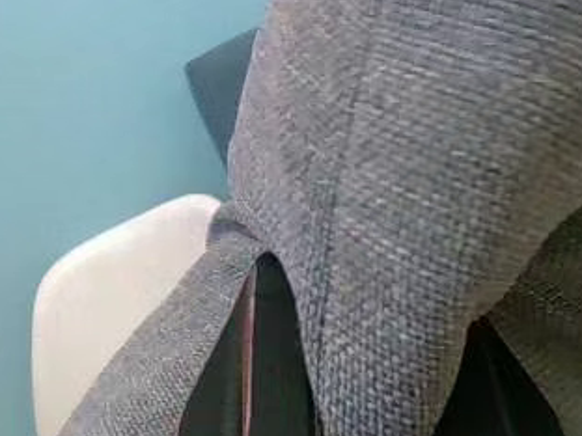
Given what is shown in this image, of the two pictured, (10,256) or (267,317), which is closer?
(267,317)

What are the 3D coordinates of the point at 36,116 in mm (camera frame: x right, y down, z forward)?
(-285, -114, 833)

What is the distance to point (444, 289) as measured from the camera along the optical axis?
0.218ft

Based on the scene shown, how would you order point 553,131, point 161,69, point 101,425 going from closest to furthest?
point 553,131 < point 101,425 < point 161,69

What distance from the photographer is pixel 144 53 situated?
0.824 meters

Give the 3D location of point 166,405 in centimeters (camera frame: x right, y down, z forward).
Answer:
(-1.5, 2.3, 9.3)

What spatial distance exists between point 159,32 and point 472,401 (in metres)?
0.799

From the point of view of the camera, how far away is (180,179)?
83.5 cm

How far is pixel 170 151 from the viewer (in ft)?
2.733

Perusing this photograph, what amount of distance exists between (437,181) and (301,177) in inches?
0.67

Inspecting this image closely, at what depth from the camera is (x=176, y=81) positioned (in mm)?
825

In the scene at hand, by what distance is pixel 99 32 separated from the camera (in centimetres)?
82.3

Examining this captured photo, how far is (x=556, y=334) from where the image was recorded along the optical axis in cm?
10.6

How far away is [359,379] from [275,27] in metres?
0.044

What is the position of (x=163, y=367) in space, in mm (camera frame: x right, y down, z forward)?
(-17, 20, 103)

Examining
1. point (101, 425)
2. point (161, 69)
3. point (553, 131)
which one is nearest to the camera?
point (553, 131)

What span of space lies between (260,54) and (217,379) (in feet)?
0.140

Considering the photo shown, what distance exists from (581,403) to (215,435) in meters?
0.061

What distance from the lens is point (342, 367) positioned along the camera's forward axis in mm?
70

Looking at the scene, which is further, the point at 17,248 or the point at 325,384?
the point at 17,248

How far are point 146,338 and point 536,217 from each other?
0.226 feet

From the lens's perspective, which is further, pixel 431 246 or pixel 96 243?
pixel 96 243

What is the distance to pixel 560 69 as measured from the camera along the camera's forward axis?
0.062 m
